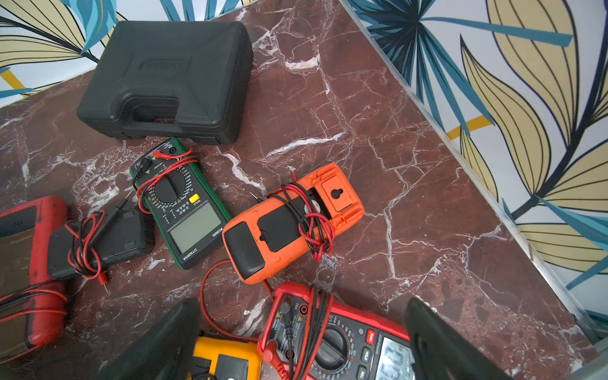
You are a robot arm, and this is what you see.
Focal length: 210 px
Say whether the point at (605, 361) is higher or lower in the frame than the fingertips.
lower
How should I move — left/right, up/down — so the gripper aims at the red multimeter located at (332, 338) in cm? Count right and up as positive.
3.4, -14.0
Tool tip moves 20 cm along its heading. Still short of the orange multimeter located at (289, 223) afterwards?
no
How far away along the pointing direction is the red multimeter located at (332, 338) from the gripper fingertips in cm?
6.9
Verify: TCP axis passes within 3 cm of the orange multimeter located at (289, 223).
no
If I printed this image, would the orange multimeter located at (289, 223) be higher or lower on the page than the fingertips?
higher
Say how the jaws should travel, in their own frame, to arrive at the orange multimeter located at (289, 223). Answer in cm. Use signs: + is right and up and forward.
-1.3, -6.3, 14.8
